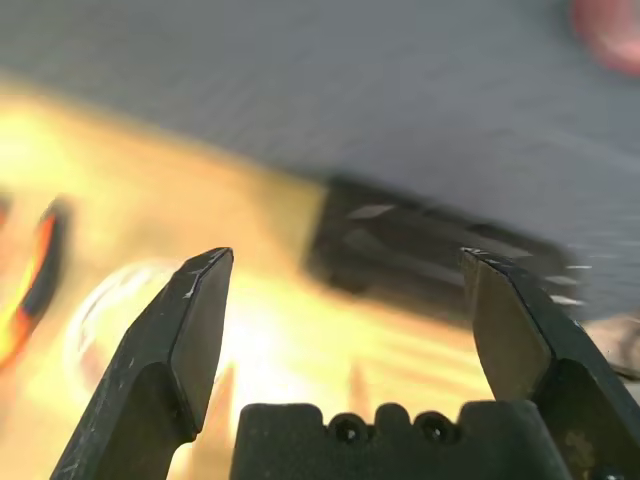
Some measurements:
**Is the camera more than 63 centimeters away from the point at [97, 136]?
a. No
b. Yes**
a

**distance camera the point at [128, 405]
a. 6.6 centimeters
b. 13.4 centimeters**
a

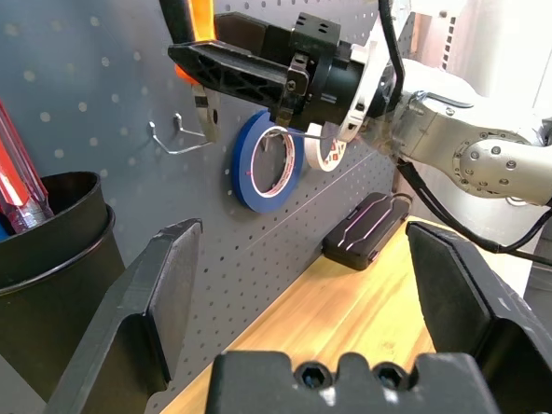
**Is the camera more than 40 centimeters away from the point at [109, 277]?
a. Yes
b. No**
b

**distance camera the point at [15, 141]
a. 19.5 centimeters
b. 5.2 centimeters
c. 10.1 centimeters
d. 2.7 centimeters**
a

